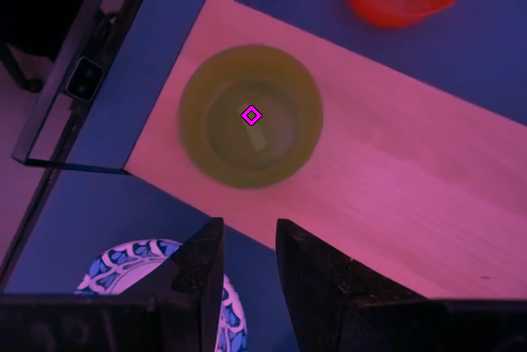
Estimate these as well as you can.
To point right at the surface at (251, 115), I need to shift 0.018m to the right and 0.005m up.
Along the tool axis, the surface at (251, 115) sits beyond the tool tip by 0.208m.
